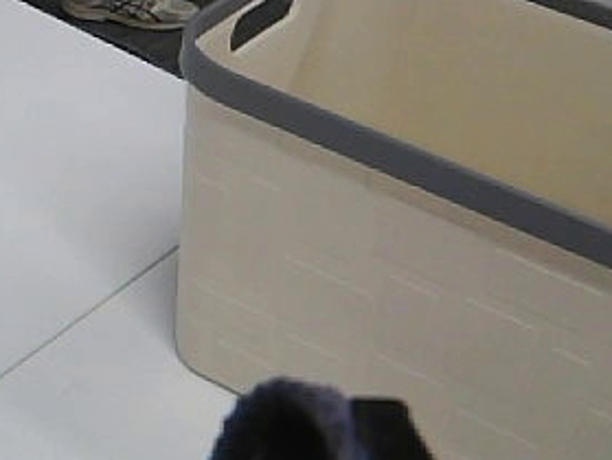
Give me the depth of the surface at <148, 128>. Use meters.
Answer: 0.850
If you measured from the camera, would the surface at <558, 353> or the surface at <42, 439> be closer?
Answer: surface at <558, 353>
Measure the surface at <93, 209> to the surface at <42, 439>, straight line. Use meters.
Answer: 0.209
The surface at <266, 171> — depth (meters)?
Answer: 0.536
Range to the surface at <93, 209> (meters)?
Answer: 0.755
